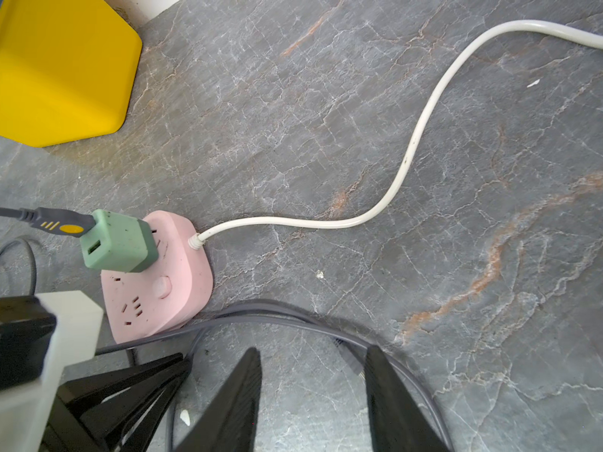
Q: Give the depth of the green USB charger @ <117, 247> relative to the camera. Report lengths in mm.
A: 195 millimetres
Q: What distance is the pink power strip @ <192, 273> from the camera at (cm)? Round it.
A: 21 centimetres
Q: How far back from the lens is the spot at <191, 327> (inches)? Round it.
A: 9 inches
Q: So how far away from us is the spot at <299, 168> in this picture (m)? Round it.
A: 0.23 metres
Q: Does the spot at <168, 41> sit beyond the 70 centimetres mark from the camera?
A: no
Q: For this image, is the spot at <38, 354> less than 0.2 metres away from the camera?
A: yes
